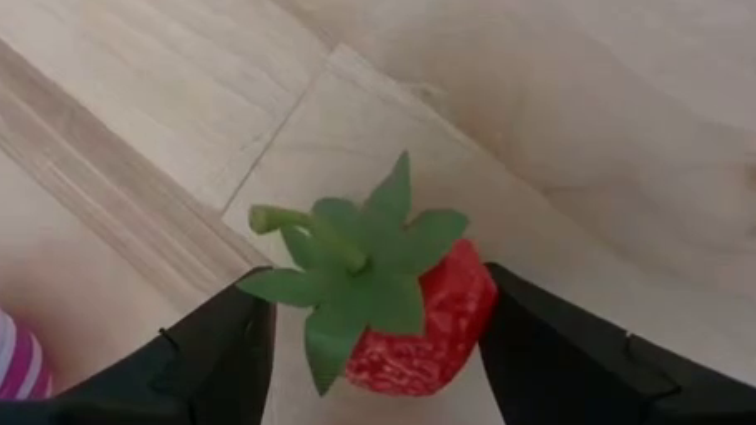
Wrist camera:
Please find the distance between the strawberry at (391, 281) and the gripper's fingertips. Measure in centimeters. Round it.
3 cm
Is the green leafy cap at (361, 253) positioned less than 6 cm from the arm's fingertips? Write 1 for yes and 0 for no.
1
